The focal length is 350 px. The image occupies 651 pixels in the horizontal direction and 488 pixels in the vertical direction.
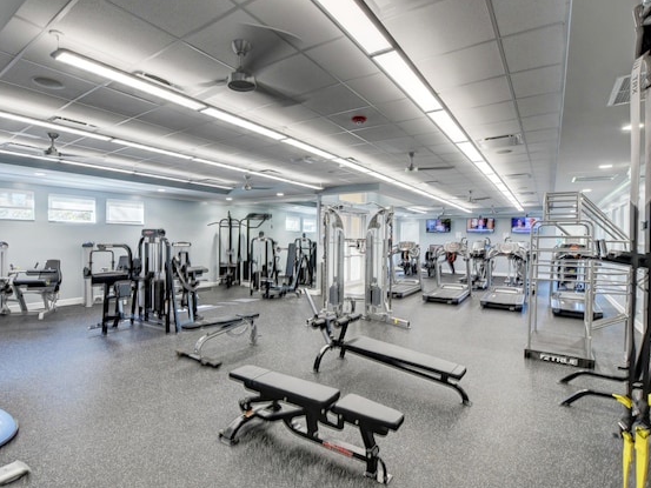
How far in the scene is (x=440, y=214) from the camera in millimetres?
15877

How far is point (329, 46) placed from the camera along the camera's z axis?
2.83m

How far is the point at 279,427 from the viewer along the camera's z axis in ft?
8.92

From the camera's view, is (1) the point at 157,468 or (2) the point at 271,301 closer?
(1) the point at 157,468

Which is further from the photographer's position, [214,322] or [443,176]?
[443,176]

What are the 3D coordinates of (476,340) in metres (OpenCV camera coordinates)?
(2.24, 1.44, 5.27)

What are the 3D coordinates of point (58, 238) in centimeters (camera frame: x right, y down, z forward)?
(-616, -14, 768)

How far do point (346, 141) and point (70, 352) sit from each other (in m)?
4.91

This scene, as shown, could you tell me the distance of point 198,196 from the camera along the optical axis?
999 centimetres

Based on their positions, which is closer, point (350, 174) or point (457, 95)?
point (457, 95)

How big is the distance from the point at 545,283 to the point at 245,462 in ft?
42.7

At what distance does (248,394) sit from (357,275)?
342 inches

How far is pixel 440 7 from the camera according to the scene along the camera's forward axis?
2378 millimetres

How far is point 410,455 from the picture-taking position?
2400 millimetres

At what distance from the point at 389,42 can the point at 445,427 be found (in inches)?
119

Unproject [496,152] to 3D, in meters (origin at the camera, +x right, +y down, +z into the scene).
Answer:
(2.89, -1.56, 6.00)

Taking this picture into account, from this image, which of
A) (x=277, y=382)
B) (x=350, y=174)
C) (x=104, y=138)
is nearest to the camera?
(x=277, y=382)

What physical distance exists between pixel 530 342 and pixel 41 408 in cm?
533

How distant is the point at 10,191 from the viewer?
697 cm

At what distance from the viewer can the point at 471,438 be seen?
8.63ft

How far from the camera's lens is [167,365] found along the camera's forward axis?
4.04m

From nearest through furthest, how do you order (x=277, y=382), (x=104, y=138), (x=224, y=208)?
(x=277, y=382)
(x=104, y=138)
(x=224, y=208)

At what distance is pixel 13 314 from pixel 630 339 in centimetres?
909
